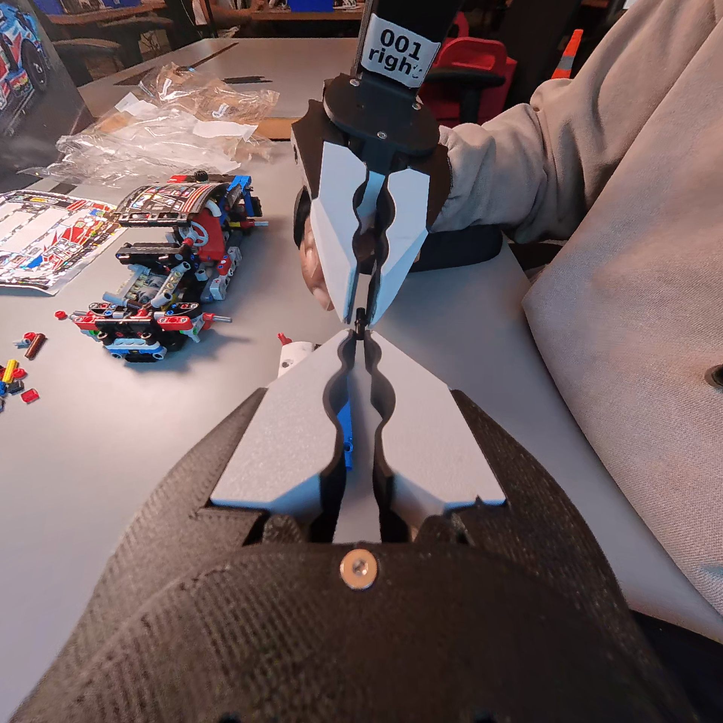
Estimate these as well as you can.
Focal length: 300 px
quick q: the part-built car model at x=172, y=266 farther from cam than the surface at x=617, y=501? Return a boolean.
True
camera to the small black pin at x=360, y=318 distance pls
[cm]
Approx. 14.9 cm
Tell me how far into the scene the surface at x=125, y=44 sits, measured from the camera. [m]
Approx. 1.013 m
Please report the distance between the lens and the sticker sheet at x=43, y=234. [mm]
Approx. 336 mm
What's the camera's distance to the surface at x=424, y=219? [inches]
Approx. 6.6 in
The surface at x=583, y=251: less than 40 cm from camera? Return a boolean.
True
